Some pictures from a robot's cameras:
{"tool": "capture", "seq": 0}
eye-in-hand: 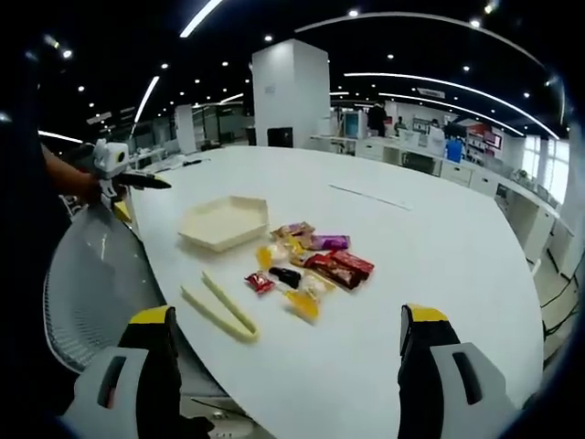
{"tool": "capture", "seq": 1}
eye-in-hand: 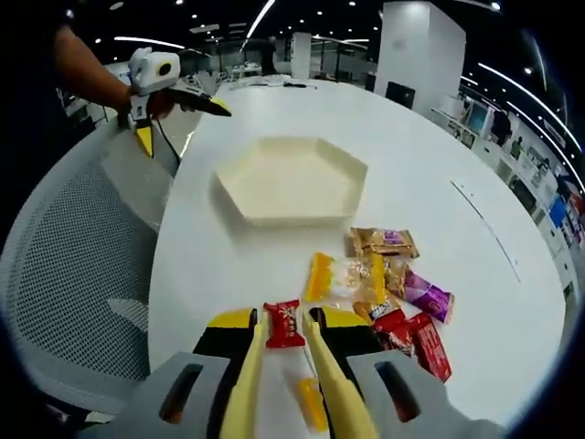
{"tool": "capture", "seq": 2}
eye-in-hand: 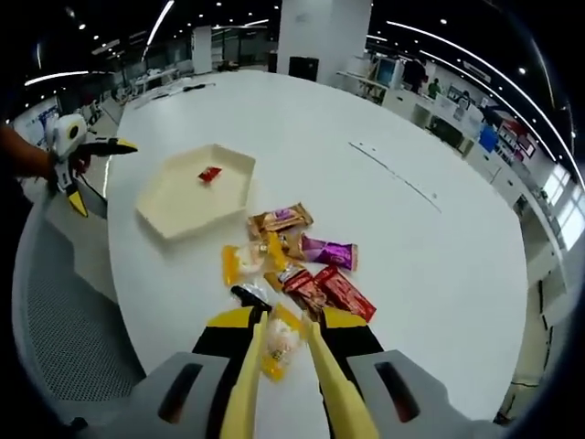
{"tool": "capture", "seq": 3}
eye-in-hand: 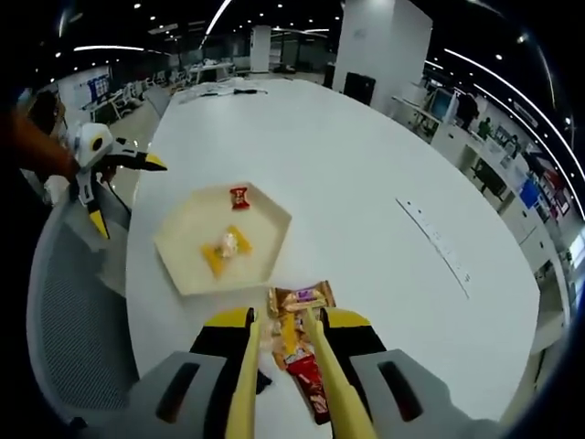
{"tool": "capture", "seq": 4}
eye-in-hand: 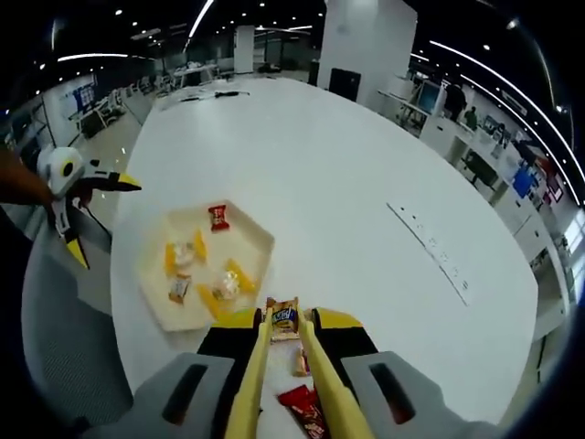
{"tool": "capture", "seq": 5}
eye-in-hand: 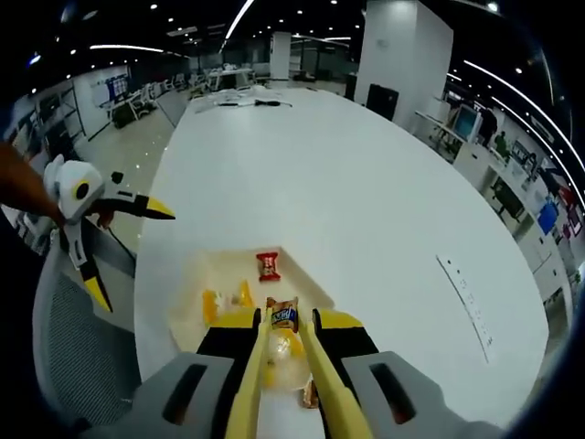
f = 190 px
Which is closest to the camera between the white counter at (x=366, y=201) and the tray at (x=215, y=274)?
tray
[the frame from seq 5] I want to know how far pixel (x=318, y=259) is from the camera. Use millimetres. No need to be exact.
311
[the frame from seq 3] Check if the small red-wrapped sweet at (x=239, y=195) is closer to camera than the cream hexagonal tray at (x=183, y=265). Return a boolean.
false
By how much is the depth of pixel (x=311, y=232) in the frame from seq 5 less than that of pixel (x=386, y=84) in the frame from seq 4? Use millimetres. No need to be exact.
1582
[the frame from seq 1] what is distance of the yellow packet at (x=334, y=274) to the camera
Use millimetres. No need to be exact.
165
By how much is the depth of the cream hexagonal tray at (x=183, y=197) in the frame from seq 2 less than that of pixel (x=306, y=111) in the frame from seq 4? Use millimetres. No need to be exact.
451
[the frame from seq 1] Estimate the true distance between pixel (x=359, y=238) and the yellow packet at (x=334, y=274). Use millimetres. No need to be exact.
57
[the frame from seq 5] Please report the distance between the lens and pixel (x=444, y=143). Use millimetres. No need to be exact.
2209
